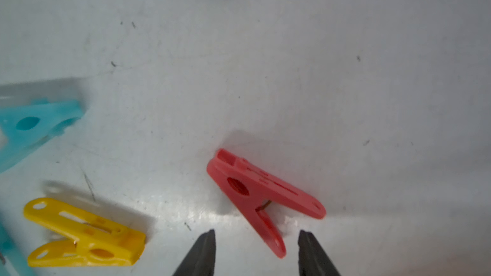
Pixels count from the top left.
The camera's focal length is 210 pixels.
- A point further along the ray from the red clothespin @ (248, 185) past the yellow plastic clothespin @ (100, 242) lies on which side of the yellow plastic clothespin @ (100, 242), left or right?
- Left
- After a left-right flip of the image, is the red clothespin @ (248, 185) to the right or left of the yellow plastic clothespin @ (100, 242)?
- Left
